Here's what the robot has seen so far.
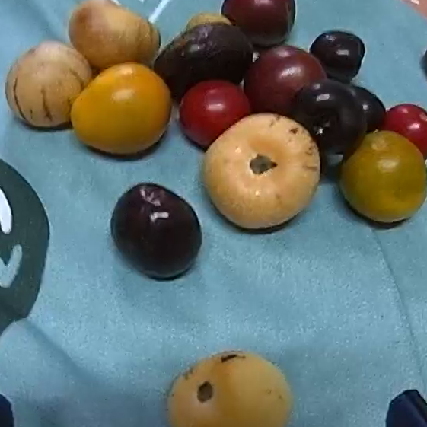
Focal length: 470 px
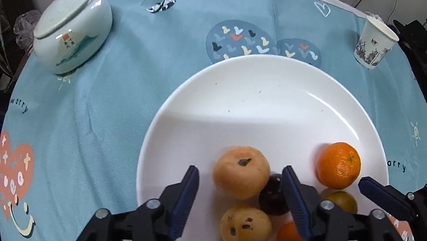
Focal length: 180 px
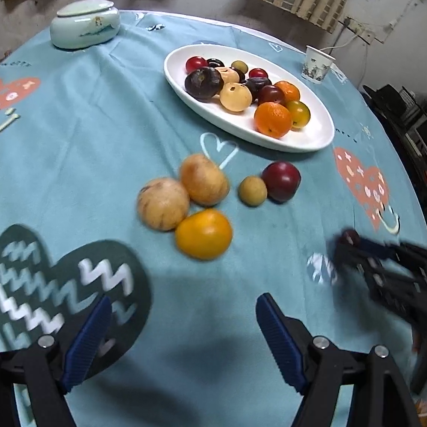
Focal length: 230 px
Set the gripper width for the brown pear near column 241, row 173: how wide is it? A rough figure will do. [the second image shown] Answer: For the brown pear near column 241, row 173, the width is 4 centimeters.
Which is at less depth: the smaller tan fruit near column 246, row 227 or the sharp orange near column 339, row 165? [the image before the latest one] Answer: Looking at the smaller tan fruit near column 246, row 227 and the sharp orange near column 339, row 165, what sits nearer the lens is the smaller tan fruit.
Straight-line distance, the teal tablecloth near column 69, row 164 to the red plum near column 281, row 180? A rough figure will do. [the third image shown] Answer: The actual distance between the teal tablecloth near column 69, row 164 and the red plum near column 281, row 180 is close to 20 centimeters.
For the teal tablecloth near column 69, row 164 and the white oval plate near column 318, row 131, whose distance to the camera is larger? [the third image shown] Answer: Comparing the teal tablecloth near column 69, row 164 with the white oval plate near column 318, row 131, the object at greater depth is the white oval plate.
